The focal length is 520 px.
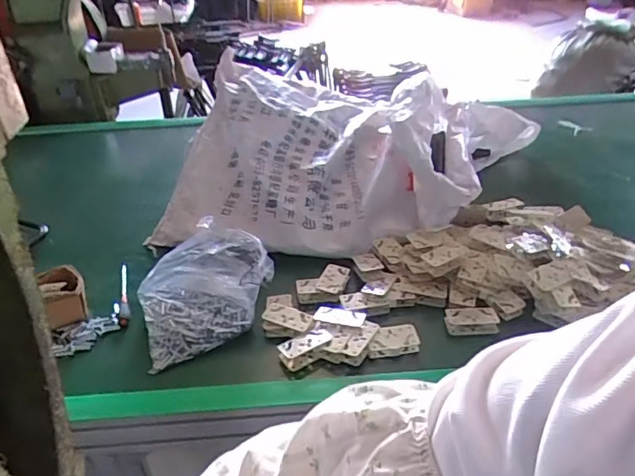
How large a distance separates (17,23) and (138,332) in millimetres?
1480

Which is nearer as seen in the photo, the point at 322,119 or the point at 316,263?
the point at 316,263

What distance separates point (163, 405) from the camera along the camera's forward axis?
722mm

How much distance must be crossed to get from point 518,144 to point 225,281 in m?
0.89

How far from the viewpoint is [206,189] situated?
1.05m

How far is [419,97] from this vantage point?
42.76 inches

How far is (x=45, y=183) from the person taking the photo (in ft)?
4.41

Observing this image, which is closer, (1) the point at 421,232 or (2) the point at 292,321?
(2) the point at 292,321

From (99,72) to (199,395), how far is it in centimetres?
155.9

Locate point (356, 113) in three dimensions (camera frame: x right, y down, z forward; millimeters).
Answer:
(100, -316, 1316)

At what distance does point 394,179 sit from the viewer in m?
1.05

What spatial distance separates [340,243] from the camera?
0.99 meters

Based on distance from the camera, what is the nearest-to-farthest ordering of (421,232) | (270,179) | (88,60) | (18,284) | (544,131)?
(18,284)
(421,232)
(270,179)
(544,131)
(88,60)

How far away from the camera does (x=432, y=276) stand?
2.953 ft

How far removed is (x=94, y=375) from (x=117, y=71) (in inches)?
56.52

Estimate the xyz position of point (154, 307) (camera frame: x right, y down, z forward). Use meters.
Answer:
(-0.267, 0.115, 0.850)

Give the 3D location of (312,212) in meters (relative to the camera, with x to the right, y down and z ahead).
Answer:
(-0.010, -0.050, 1.018)

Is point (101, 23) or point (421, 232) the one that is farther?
point (101, 23)

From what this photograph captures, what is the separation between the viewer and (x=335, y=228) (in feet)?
3.29

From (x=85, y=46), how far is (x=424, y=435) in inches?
77.40

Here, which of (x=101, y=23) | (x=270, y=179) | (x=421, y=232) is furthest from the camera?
(x=101, y=23)

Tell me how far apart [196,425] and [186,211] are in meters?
0.47

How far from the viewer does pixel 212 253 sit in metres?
0.88
